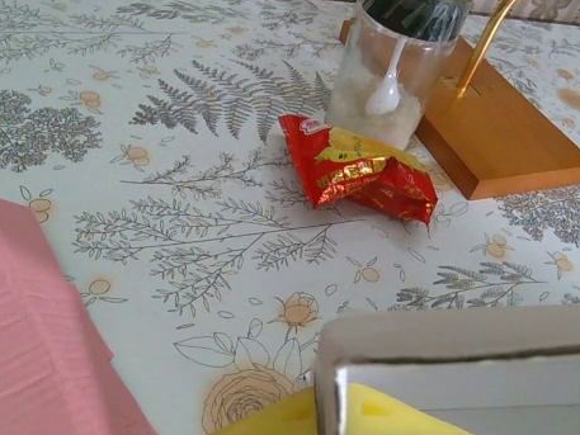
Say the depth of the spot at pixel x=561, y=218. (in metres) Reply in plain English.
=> The distance from the camera to the spot at pixel x=561, y=218 is 0.330 m.
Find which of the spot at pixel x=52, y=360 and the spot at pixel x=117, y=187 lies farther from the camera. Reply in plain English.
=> Comparing the spot at pixel x=52, y=360 with the spot at pixel x=117, y=187, the object at greater depth is the spot at pixel x=117, y=187.
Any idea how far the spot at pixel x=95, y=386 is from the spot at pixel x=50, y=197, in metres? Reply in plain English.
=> In the real scene, the spot at pixel x=95, y=386 and the spot at pixel x=50, y=197 are separated by 0.115 m, point to point.
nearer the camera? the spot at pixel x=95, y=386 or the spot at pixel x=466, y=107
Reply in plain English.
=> Of the spot at pixel x=95, y=386 and the spot at pixel x=466, y=107, the lower depth value goes to the spot at pixel x=95, y=386.
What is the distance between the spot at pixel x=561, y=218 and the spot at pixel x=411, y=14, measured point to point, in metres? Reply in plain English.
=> The estimated distance from the spot at pixel x=411, y=14 to the spot at pixel x=561, y=218 is 0.178 m.
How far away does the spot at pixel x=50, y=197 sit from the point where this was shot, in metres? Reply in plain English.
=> The spot at pixel x=50, y=197 is at a depth of 0.257 m.
